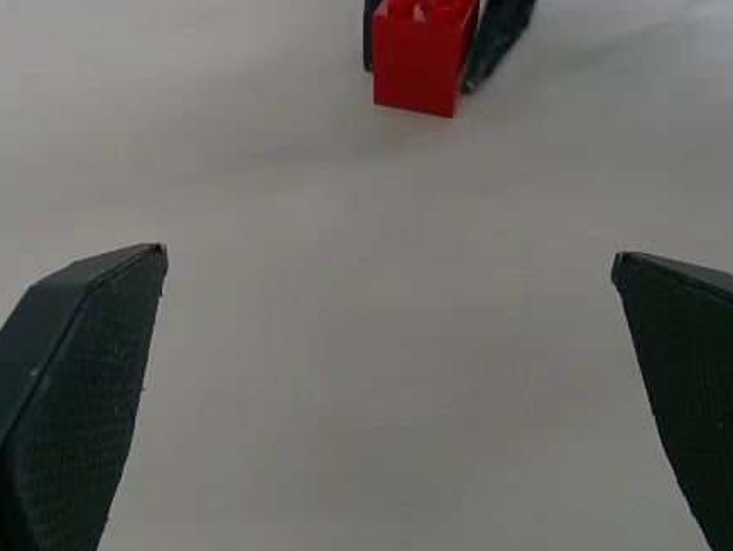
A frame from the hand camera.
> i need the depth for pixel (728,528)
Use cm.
It's 7.6 centimeters away.
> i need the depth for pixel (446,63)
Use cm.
It's 23.8 centimeters away.
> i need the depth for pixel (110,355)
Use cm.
It's 7.7 centimeters away.
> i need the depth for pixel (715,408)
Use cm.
It's 7.8 centimeters away.
